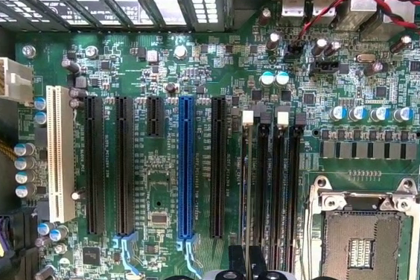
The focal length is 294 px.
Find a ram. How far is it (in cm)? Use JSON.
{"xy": [249, 198], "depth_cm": 19.0}
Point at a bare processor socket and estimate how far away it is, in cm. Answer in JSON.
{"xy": [365, 246], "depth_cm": 19.3}
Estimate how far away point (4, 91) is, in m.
0.170
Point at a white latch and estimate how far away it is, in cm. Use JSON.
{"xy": [247, 118], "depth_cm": 17.4}
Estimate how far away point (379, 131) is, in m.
0.188
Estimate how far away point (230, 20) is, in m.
0.175
